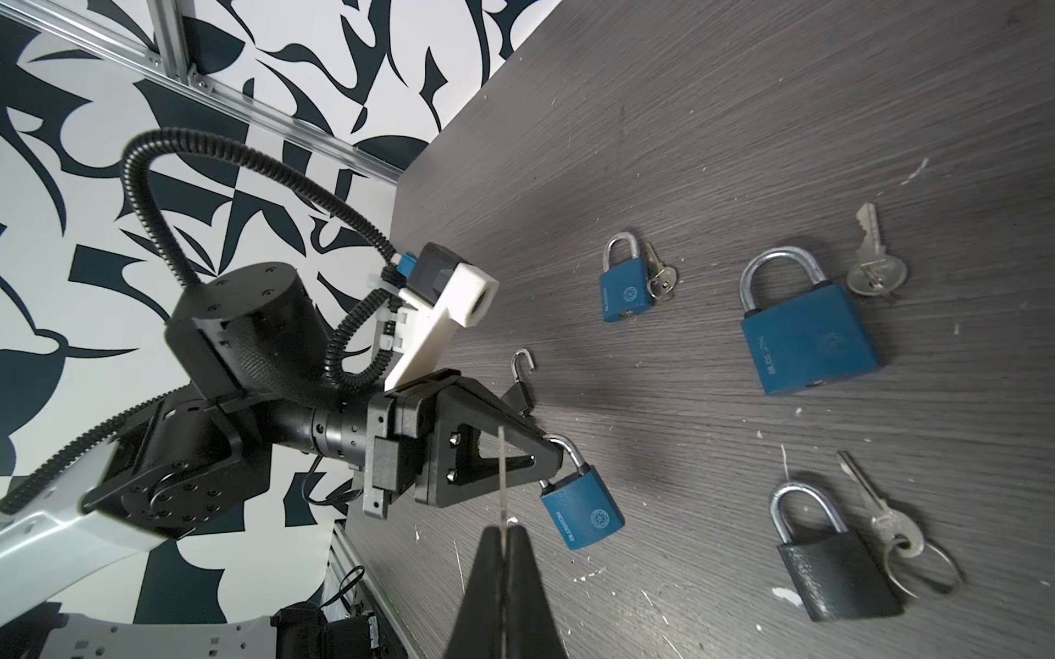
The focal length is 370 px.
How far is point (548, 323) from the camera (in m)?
0.346
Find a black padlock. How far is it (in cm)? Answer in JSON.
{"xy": [837, 564], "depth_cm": 15.4}
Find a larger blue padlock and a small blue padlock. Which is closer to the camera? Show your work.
Larger blue padlock: at (808, 336), depth ≈ 17.2 cm
Small blue padlock: at (583, 511), depth ≈ 21.2 cm
Comparison: 17.2 < 21.2
Closer to the camera: larger blue padlock
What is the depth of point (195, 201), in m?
0.678
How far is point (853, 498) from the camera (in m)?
0.162
